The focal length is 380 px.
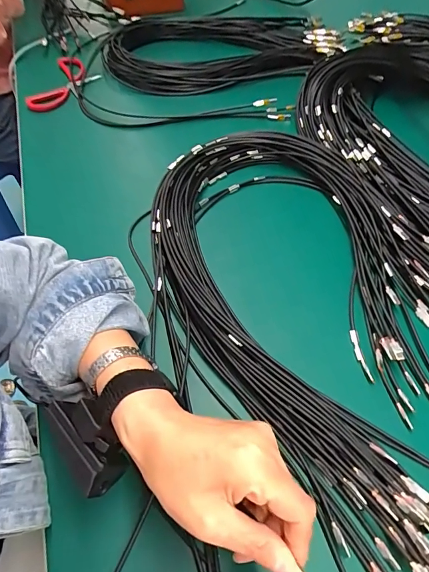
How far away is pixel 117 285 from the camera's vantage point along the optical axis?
372 mm

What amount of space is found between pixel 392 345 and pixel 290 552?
0.239 meters

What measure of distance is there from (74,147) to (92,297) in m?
0.455

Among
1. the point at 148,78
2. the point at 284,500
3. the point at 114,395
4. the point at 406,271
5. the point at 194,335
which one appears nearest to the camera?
the point at 284,500

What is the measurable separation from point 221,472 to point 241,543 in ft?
0.129

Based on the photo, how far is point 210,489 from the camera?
0.211 meters

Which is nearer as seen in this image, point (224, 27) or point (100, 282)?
point (100, 282)

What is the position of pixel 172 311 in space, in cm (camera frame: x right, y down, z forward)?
(-4.6, 2.8, 42.5)

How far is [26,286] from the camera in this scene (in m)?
0.324

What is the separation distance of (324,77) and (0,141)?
771mm

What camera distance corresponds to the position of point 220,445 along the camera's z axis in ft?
0.702

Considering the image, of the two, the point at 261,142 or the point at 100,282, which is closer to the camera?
the point at 100,282

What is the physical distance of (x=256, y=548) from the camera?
205 mm

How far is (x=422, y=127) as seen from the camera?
640mm

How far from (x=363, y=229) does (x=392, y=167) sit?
0.383 ft

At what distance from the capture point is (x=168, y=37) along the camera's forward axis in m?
0.803

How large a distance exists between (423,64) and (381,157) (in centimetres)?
27.7

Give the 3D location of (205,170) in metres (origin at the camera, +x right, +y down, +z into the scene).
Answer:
(-0.013, -0.164, 0.542)

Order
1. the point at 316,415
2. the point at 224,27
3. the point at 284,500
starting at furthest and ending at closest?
the point at 224,27 > the point at 316,415 > the point at 284,500

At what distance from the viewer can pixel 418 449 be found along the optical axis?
34.7cm

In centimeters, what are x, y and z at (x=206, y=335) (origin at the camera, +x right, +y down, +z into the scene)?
(-0.9, 5.2, 40.0)

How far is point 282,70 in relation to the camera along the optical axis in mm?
711

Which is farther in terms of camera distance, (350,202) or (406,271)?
(350,202)
